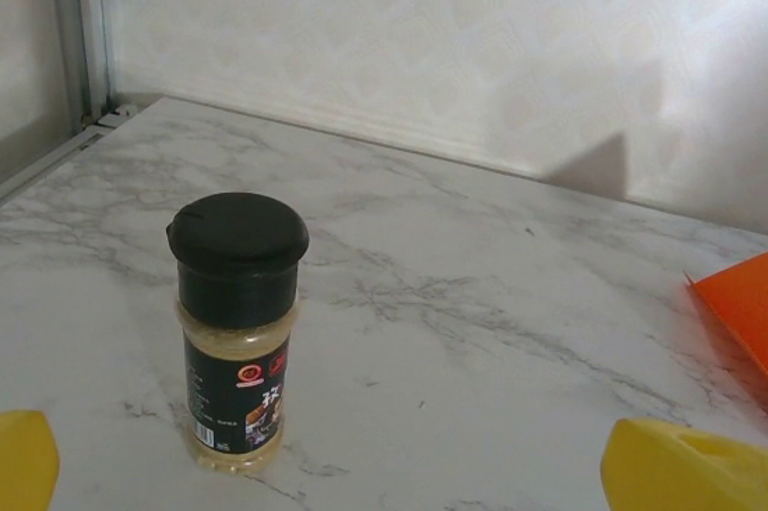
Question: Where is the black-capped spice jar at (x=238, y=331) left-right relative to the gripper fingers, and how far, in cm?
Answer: Left 3 centimeters

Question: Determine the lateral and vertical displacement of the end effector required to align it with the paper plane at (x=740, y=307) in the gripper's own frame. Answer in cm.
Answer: Right 25 centimeters; down 11 centimeters

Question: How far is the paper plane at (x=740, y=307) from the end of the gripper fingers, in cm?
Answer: 34 centimeters

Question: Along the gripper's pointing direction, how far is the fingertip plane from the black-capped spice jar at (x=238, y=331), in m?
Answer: 0.07 meters

